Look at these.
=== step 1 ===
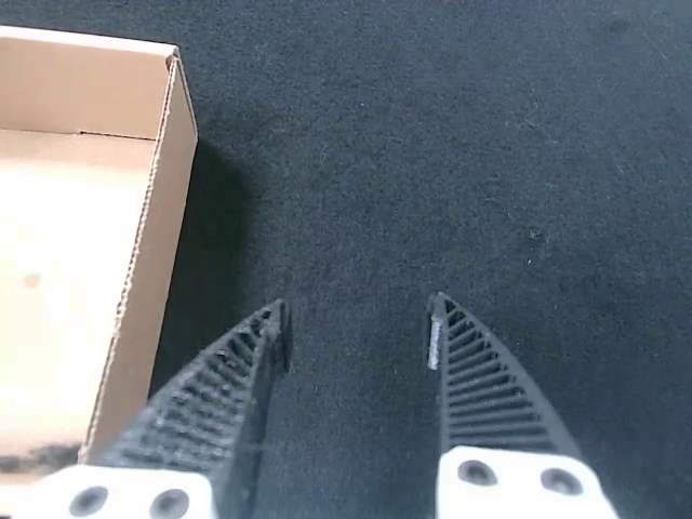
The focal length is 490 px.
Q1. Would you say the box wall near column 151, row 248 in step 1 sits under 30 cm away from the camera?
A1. Yes.

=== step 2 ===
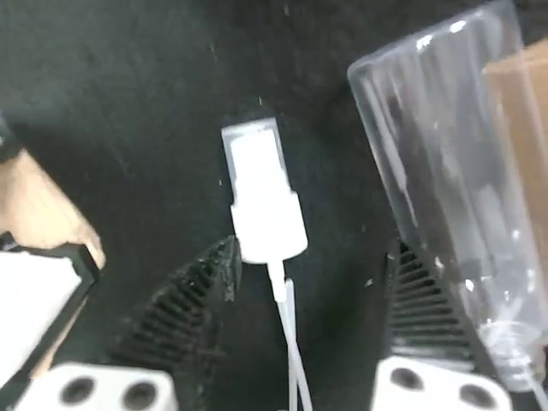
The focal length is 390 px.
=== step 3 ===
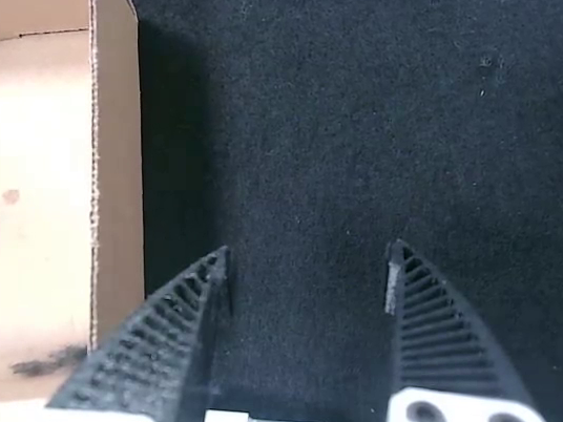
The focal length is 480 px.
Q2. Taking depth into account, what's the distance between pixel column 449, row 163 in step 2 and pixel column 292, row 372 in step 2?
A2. Around 9.9 cm.

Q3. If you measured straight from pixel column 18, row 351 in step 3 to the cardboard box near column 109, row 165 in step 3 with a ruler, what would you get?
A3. Around 8.3 cm.

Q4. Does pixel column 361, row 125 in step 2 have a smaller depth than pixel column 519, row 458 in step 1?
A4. No.

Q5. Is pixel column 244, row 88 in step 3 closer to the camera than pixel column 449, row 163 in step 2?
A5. No.

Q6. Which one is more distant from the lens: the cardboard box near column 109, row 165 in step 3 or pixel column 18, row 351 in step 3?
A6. Pixel column 18, row 351 in step 3.

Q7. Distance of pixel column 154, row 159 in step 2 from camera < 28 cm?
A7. Yes.

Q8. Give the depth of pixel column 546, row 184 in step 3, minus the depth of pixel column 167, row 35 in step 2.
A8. 5.1 cm.

